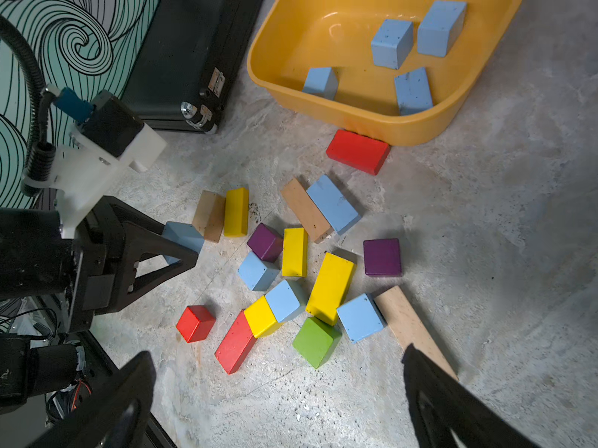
Suppose the image is mirrored across its horizontal midline. Is the cube at [392, 44] then left or right of centre?
Right.
Suppose a haze effect is added that grows stronger toward the top of the picture; which of the cube at [392, 44] or the long blue brick at [337, 210] looks hazier?
The cube.
